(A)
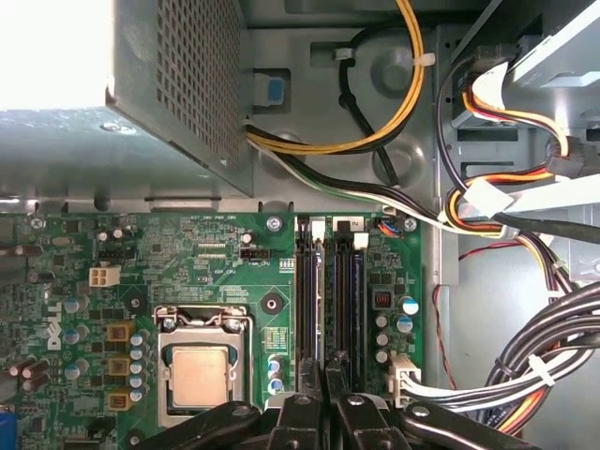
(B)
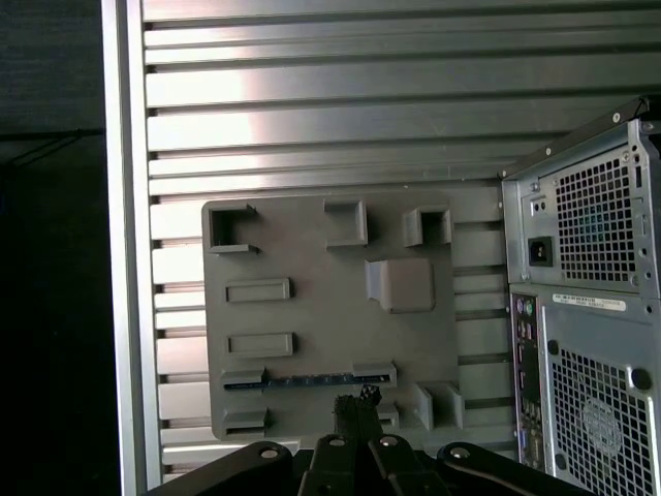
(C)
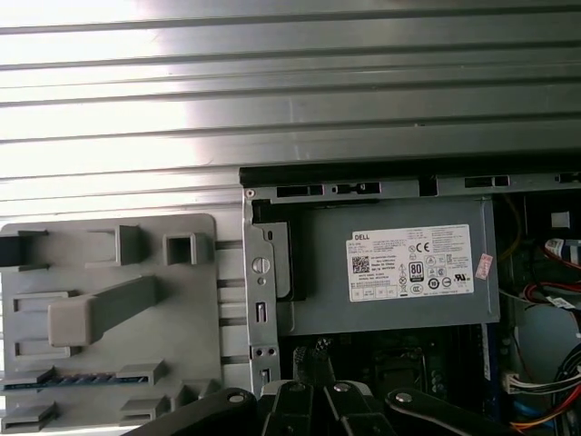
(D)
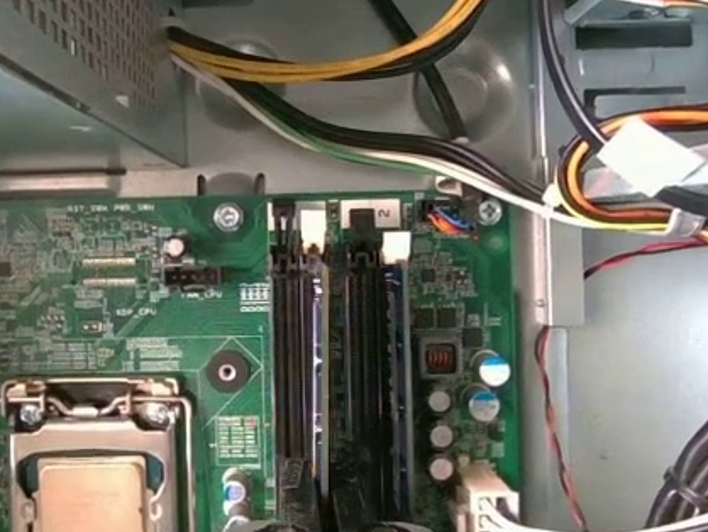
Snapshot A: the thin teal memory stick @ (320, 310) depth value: 18.9 cm.
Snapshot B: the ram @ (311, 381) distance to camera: 34.4 cm.
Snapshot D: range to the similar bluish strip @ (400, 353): 16.9 cm.
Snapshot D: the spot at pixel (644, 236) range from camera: 20.8 cm.
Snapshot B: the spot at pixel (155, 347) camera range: 36.3 cm.
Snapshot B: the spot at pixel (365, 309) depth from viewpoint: 35.9 cm.
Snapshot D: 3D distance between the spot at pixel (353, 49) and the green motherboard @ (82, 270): 10.1 cm.
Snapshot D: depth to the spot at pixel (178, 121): 18.2 cm.
